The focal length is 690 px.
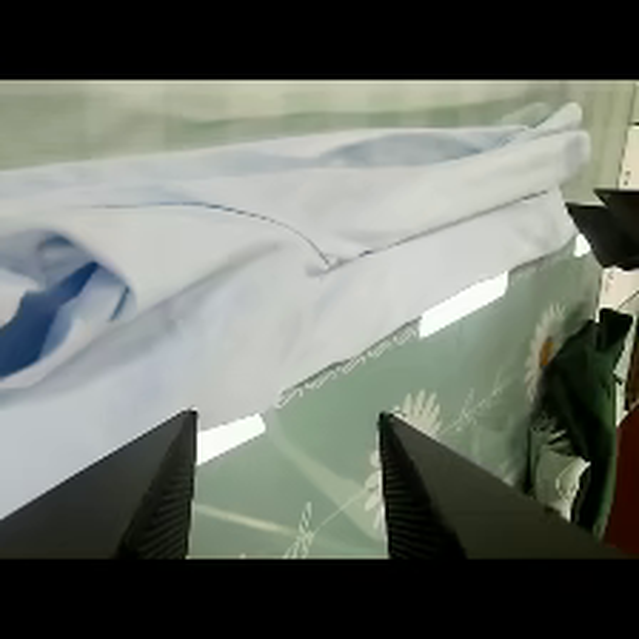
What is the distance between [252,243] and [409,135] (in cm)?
15.4

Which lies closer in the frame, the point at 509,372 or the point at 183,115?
the point at 183,115

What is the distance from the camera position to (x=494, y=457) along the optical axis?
0.704 metres

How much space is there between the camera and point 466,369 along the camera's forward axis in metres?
0.604

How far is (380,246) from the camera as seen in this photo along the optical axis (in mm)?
446

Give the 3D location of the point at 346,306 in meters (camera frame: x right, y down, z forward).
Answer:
(0.031, -0.015, 0.433)

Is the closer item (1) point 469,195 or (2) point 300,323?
(2) point 300,323

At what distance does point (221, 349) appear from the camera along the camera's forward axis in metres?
0.352

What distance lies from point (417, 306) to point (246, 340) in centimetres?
18.2

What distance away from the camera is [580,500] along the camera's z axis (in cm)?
84.2

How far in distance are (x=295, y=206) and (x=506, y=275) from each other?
1.043 feet

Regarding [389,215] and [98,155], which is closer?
[98,155]

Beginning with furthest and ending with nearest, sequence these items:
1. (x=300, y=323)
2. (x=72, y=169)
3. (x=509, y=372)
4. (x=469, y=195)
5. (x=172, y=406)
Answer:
(x=509, y=372)
(x=469, y=195)
(x=300, y=323)
(x=172, y=406)
(x=72, y=169)

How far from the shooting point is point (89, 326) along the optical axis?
288 mm

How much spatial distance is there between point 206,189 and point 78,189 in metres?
0.068

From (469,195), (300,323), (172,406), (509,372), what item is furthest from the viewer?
(509,372)

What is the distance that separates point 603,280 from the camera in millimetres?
863

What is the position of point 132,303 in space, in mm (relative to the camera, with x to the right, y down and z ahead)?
(-73, -12, 302)

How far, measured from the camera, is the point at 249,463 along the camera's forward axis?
15.52 inches

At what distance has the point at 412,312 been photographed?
50.2 cm

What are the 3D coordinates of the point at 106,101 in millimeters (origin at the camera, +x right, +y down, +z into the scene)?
(-75, -90, 270)

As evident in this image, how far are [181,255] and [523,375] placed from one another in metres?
0.509

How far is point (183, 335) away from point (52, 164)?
10.4 centimetres
